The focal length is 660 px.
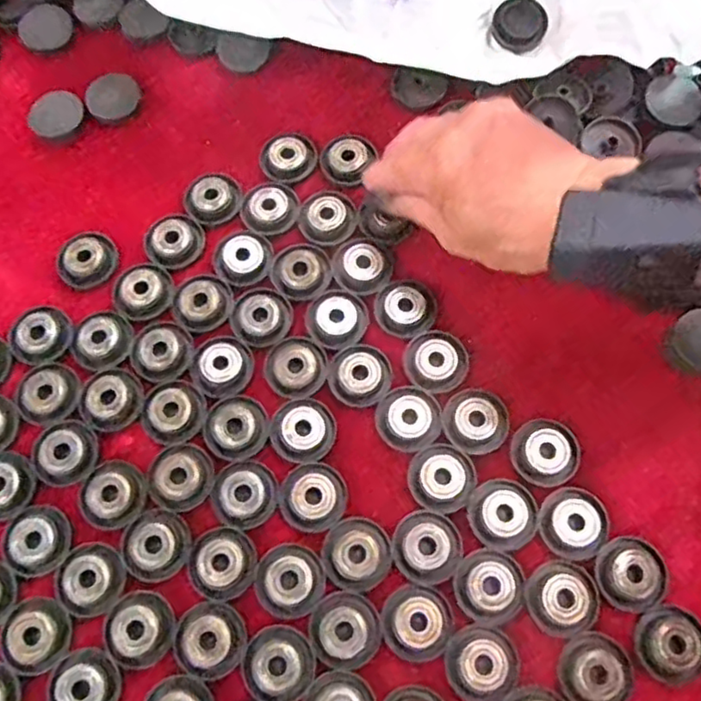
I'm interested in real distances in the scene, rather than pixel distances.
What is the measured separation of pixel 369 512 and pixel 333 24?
0.290m

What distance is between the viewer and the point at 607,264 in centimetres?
22.5

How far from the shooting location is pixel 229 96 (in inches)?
15.76

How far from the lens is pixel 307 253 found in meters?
0.361

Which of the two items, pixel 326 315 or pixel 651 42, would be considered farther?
pixel 651 42

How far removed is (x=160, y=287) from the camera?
0.359 meters

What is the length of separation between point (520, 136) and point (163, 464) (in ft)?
0.749

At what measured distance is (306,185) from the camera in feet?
1.246

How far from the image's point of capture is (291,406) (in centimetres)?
33.6

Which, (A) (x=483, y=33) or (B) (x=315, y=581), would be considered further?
(A) (x=483, y=33)

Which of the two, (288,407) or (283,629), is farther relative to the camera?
(288,407)

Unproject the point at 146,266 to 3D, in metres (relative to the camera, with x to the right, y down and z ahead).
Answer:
(-0.112, -0.046, 0.362)

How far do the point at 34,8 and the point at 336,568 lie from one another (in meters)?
0.390

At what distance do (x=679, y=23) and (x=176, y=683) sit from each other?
1.446 feet

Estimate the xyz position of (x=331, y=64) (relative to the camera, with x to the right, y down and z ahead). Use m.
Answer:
(-0.011, -0.173, 0.395)

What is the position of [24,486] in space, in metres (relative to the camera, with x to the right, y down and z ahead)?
(-0.162, 0.067, 0.327)

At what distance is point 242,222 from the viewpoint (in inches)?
14.54

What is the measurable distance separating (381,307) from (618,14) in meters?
0.232

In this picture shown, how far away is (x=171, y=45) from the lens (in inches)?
16.08

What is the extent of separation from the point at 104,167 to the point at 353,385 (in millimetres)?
203

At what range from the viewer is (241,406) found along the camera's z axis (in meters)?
0.336
